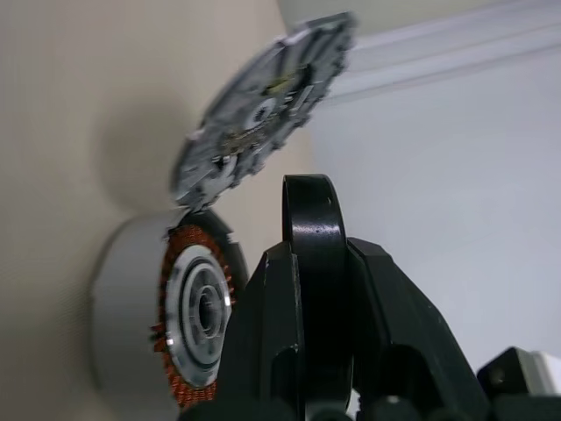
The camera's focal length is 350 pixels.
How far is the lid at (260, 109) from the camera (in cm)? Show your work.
Real span ≈ 8.6 cm
Opposite edges: (175, 196), (351, 16)
Span in the image = sqrt((351 - 175)^2 + (196 - 16)^2) = 252 px
Depth = focal length * real span / span in the image = 350 * 8.6 / 252 = 11.9 cm
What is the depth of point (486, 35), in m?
0.917
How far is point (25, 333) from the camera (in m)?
0.092
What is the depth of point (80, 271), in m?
0.113
